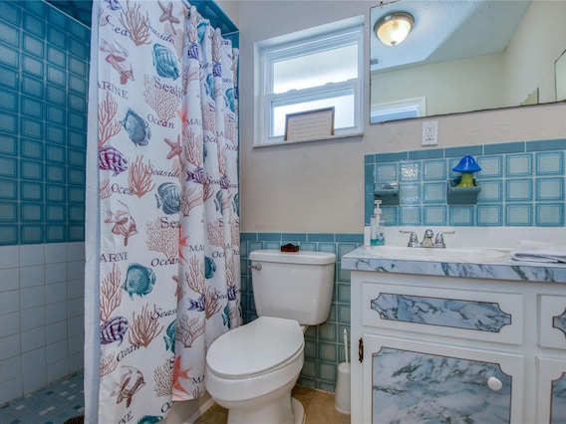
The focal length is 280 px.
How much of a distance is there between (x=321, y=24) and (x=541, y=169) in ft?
4.42

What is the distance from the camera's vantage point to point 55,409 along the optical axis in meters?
1.42

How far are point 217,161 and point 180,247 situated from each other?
472 mm

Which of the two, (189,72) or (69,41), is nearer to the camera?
(189,72)

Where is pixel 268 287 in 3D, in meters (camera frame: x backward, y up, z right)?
(-1.47, -0.40, -0.08)

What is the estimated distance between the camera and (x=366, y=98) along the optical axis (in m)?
1.50

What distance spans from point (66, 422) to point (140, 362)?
604mm

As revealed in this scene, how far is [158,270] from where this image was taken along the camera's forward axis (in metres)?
1.10

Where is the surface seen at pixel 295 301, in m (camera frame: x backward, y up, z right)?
(-1.41, -0.46, 0.06)

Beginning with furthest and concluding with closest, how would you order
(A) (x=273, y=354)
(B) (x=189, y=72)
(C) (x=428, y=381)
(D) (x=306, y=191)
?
(D) (x=306, y=191)
(B) (x=189, y=72)
(A) (x=273, y=354)
(C) (x=428, y=381)

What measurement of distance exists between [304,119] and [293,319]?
45.5 inches

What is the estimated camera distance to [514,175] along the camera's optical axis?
4.04 ft

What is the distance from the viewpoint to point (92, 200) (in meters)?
0.95

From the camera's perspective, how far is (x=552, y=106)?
1.19 metres

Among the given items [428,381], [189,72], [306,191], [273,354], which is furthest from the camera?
[306,191]

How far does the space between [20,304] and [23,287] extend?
9 cm

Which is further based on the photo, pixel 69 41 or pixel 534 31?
pixel 69 41

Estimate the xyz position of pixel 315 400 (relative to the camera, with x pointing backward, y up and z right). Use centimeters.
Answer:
(-148, -102, 18)

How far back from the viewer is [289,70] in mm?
1829

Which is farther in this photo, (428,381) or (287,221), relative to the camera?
(287,221)

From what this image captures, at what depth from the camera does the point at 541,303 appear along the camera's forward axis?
802 mm

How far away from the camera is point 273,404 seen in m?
1.15

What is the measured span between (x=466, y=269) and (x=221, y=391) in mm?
915
